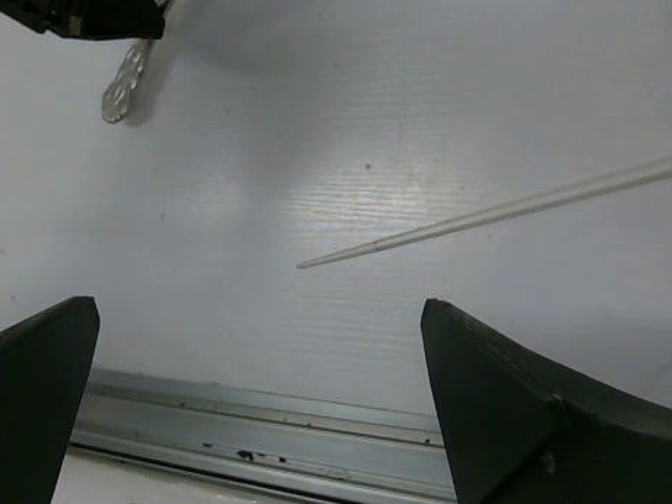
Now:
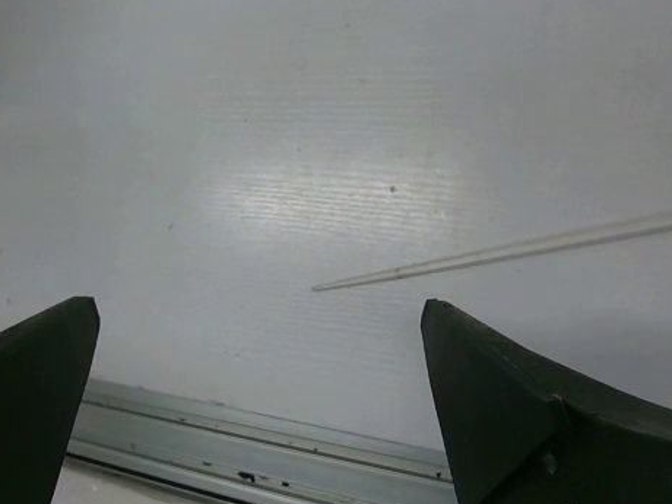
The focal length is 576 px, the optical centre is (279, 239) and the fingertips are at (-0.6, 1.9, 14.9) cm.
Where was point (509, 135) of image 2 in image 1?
[475, 108]
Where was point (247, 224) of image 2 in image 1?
[234, 208]
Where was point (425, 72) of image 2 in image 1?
[394, 53]
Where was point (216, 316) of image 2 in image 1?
[209, 299]
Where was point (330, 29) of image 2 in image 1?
[303, 19]
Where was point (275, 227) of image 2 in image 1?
[260, 209]
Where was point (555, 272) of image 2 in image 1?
[526, 235]
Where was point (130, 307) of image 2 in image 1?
[127, 297]
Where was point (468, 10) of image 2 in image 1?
out of view
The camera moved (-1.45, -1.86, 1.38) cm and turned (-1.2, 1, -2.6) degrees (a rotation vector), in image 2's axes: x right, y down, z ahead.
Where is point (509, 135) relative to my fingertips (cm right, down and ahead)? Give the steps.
Same point in image 1: (475, 108)
Lens distortion: small
Without the rotation = (475, 108) rotated by (1.2, -1, 2.6) degrees = (471, 105)
Shift in x = 471 - 509 = -38 px
Pixels from centre = 471 - 279 = 192 px
Depth = (focal length · move right - pixels from centre · move ahead) / shift = (576 · (-1.45) - 192 · 1.38) / (-38) = (-835.2 - 264.96) / (-38) = -1100.16 / (-38) = 29.0 cm
Right of the camera = (x - centre x) · depth / focal length = (509 - 279) · 29.0 / 576 = 11.6 cm
Down from the camera = (y - centre y) · depth / focal length = (135 - 239) · 29.0 / 576 = -5.2 cm
Offset = (right, down, depth) - fingertips = (11.6, -5.2, 29.0) - (-0.6, 1.9, 14.9) = (12.2, -7.1, 14.1) cm
Is that point where the fingertips would close? no
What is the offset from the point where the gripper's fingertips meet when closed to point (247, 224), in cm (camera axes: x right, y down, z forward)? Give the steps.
Same point in image 1: (234, 208)
Lens distortion: small
Without the rotation = (234, 208) rotated by (1.2, -1, 2.6) degrees = (226, 194)
Shift in y = 194 - 224 = -30 px
Pixels from centre = 194 - 239 = -45 px
Depth = (focal length · move down - pixels from centre · move ahead) / shift = (576 · (-1.86) - (-45) · 1.38) / (-30) = (-1071.36 - (-62.1)) / (-30) = -1009.26 / (-30) = 33.6 cm
Right of the camera = (x - centre x) · depth / focal length = (247 - 279) · 33.6 / 576 = -1.9 cm
Down from the camera = (y - centre y) · depth / focal length = (224 - 239) · 33.6 / 576 = -0.9 cm
Offset = (right, down, depth) - fingertips = (-1.9, -0.9, 33.6) - (-0.6, 1.9, 14.9) = (-1.3, -2.8, 18.7) cm
Is that point where the fingertips would close? no
